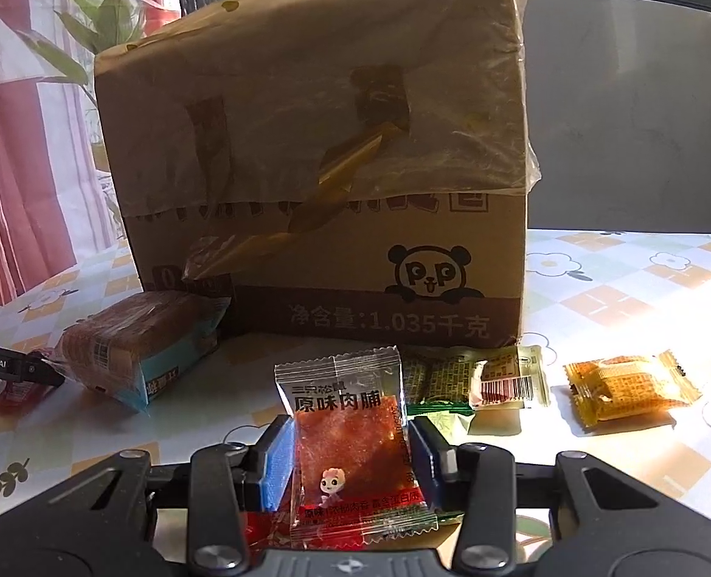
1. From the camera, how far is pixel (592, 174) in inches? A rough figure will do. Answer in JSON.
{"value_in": 53}
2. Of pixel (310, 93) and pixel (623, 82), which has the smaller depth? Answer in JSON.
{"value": "pixel (310, 93)"}
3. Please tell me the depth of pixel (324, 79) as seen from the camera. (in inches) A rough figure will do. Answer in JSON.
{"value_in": 9}
